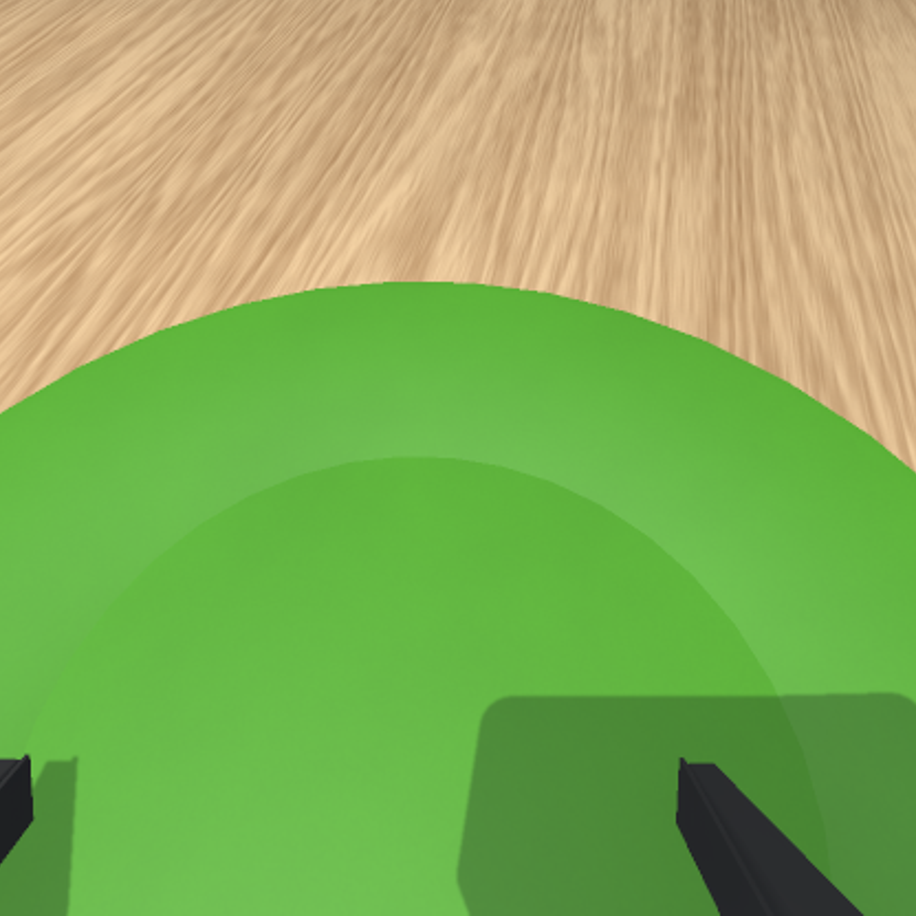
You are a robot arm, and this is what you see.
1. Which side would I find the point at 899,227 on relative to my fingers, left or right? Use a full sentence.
To reach the point at 899,227, the hand has to go right.
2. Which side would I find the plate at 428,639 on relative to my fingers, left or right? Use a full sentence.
To reach the plate at 428,639, the hand has to go right.
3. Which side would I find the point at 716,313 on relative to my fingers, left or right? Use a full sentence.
To reach the point at 716,313, the hand has to go right.
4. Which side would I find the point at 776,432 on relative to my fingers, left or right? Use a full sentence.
To reach the point at 776,432, the hand has to go right.
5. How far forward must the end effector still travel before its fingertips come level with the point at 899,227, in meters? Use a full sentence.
The approach depth from the fingertips to the point at 899,227 is about 0.132 m.
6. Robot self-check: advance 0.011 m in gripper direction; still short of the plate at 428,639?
Yep.
